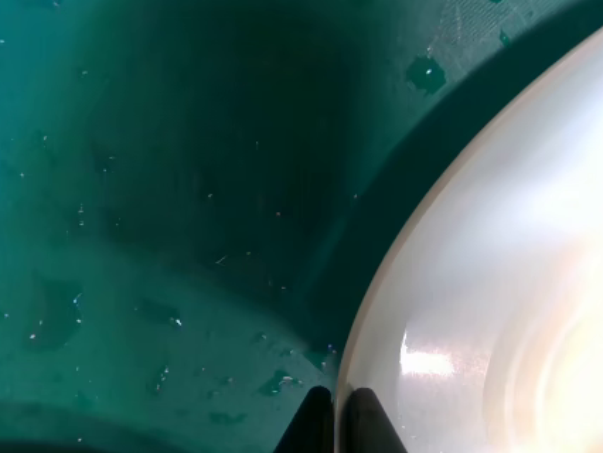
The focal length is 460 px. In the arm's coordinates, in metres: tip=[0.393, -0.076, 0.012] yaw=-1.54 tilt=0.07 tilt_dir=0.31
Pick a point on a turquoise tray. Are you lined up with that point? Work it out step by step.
Turquoise tray: pixel (99, 204)
Where the gripper would land: (338, 363)
Error right in the picture ≈ -0.050 m
Error up in the picture ≈ 0.040 m
Picture right, in the arm's axes = (cos(yaw), sin(yaw)) = (cos(-1.54), sin(-1.54)) = (0.031, -1.000)
Picture up, in the arm's axes = (-sin(yaw), cos(yaw)) = (1.000, 0.031)
Move = error right · picture right + error up · picture up = -0.050 · (0.031, -1.000) + 0.040 · (1.000, 0.031) = (0.038, 0.051) m
Goal = tip + move = (0.393, -0.076) + (0.038, 0.051) = (0.431, -0.025) m
Distance to move = √(0.038² + 0.051²) = 0.064 m
Lined up (within 0.02 m)? 0.064 ≥ 0.02, so no
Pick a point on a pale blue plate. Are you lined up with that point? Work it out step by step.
Pale blue plate: pixel (565, 276)
Where the gripper would land: (338, 363)
Error right in the picture ≈ 0.048 m
Error up in the picture ≈ 0.026 m
Picture right, in the arm's axes = (cos(yaw), sin(yaw)) = (cos(-1.54), sin(-1.54)) = (0.031, -1.000)
Picture up, in the arm's axes = (-sin(yaw), cos(yaw)) = (1.000, 0.031)
Move = error right · picture right + error up · picture up = 0.048 · (0.031, -1.000) + 0.026 · (1.000, 0.031) = (0.027, -0.047) m
Goal = tip + move = (0.393, -0.076) + (0.027, -0.047) = (0.420, -0.123) m
Distance to move = √(0.027² + (-0.047)²) = 0.054 m
Lined up (within 0.02 m)? 0.054 ≥ 0.02, so no
